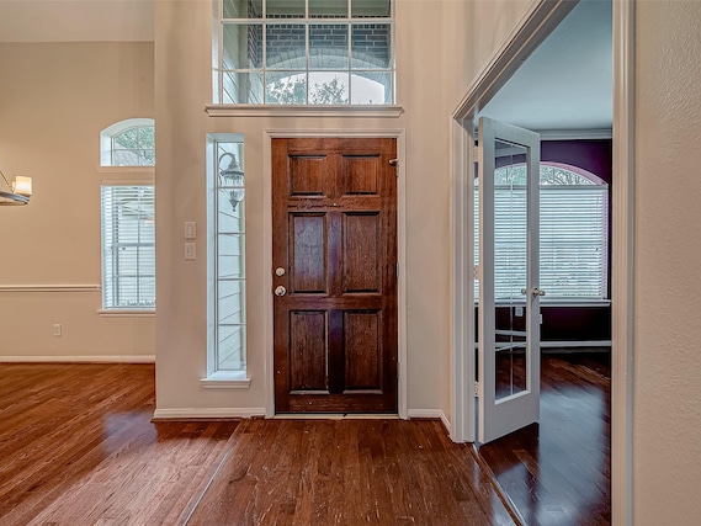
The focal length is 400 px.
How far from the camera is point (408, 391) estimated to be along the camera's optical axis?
2.83 meters

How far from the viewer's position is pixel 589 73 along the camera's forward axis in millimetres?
3212

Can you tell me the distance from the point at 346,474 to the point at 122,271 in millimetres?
3725

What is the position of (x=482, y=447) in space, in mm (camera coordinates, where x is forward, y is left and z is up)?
(2457, -812, -1140)

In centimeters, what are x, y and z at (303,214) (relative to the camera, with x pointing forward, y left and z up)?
(284, 34, 34)

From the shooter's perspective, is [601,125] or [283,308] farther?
[601,125]

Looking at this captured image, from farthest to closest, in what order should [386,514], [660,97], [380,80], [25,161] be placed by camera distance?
1. [25,161]
2. [380,80]
3. [386,514]
4. [660,97]

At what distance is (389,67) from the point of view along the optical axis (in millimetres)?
2997

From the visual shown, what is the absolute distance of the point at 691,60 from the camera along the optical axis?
83 centimetres

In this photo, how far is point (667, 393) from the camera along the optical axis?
2.94 ft

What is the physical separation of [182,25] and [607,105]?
3867 mm

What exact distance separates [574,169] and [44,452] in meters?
5.55

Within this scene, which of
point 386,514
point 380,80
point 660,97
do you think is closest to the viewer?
point 660,97

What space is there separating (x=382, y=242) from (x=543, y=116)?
2690 millimetres

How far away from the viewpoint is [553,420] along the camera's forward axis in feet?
9.37

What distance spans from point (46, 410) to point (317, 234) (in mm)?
2487

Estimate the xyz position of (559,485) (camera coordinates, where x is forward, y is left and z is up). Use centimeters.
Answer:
(207, -108, -115)

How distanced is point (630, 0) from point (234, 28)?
118 inches

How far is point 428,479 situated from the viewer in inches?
81.7

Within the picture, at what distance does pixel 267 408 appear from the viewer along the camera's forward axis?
283 centimetres

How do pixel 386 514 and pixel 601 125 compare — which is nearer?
pixel 386 514

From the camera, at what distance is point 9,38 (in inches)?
172
